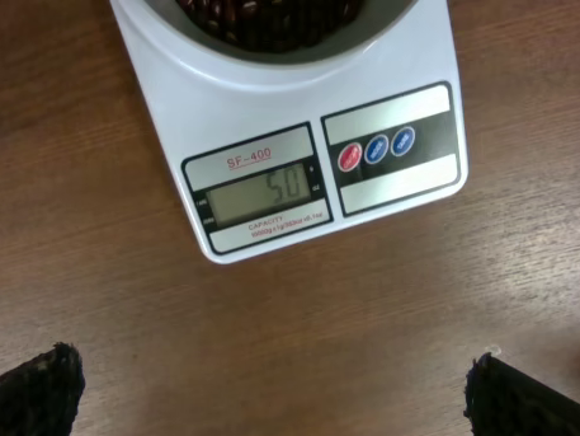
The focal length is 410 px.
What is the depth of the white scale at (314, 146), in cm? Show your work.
Physical size ≈ 15.2 cm
Opposite edges: (159, 135), (453, 47)
Size in the image = √((453 − 159)² + (135 − 47)²) = 307 px
Depth = focal length × physical size / size in the image = 410 × 15.2 / 307 = 20.3 cm
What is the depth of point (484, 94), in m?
0.233
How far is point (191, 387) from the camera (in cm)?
26.3
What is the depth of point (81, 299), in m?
0.242
